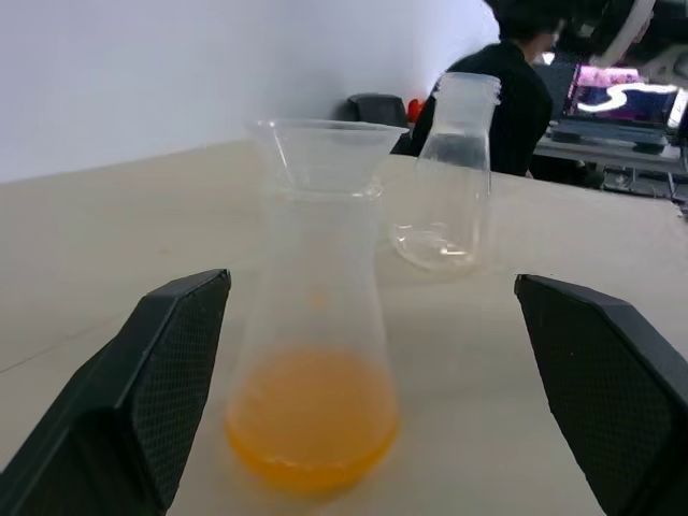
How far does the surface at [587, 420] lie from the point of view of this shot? 0.072 metres.
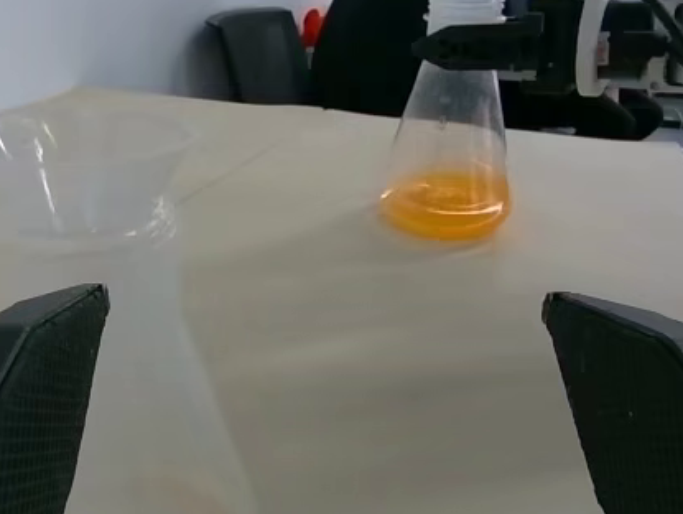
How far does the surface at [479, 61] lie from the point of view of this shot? 0.356 metres.
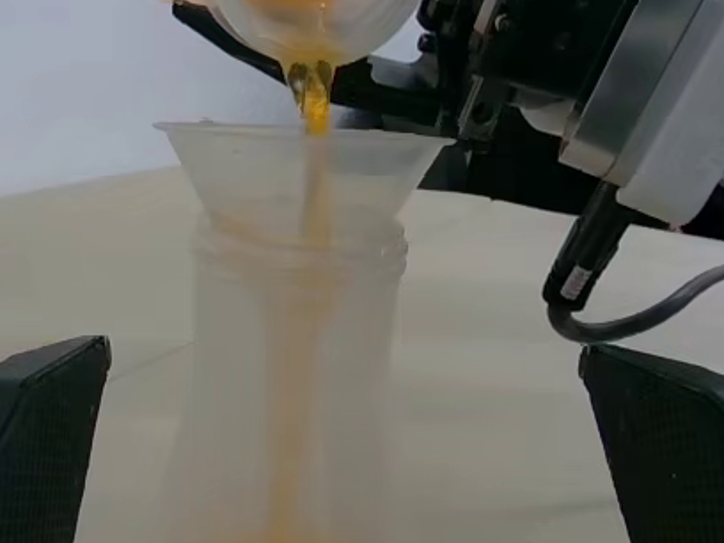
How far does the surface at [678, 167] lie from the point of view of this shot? 0.142 metres.
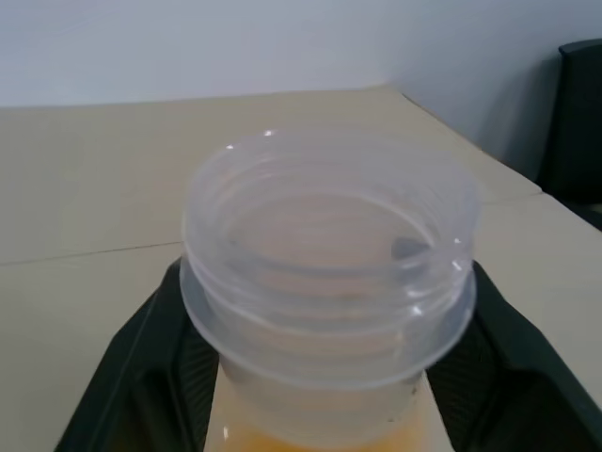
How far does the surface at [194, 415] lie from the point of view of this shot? 0.065 metres.
